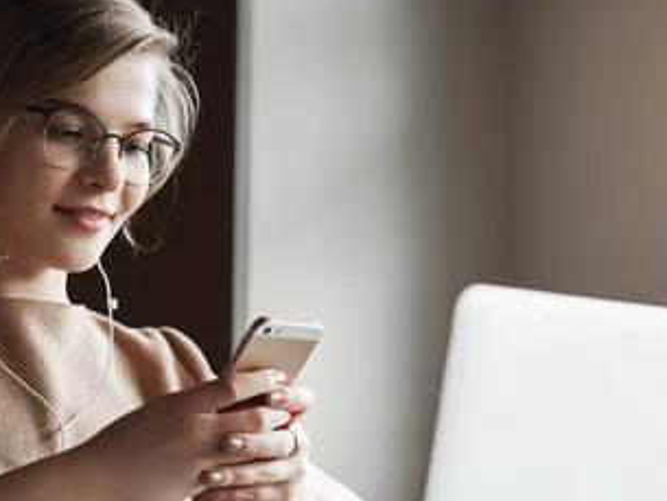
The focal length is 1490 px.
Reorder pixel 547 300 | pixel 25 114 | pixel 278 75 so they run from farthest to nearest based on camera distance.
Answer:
1. pixel 278 75
2. pixel 25 114
3. pixel 547 300

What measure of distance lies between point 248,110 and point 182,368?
954mm

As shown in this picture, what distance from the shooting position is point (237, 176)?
2470 mm

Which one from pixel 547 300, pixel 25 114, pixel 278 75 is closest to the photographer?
pixel 547 300

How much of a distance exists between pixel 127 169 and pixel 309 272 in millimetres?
1125

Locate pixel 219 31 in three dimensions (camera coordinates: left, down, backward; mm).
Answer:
(193, -371, -2544)

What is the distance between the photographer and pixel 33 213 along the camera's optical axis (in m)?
1.41

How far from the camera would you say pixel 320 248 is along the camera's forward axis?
8.34 feet

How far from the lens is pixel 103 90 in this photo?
4.57ft

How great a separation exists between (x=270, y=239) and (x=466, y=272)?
43 centimetres

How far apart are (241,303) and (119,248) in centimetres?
32

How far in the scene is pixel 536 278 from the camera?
274cm

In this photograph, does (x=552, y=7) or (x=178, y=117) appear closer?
(x=178, y=117)

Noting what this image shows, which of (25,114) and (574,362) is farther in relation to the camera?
(25,114)

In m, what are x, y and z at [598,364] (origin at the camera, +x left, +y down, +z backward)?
(-0.15, 0.06, -0.85)

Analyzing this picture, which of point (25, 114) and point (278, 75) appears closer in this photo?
point (25, 114)

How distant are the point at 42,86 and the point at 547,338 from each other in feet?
2.36

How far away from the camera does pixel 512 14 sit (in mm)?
2833

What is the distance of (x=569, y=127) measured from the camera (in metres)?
2.72

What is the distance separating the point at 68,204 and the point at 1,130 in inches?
3.7

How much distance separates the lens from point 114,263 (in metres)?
2.66

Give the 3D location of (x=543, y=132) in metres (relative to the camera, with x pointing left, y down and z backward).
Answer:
(-0.38, -0.21, -2.76)

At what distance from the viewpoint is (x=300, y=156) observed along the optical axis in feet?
8.29
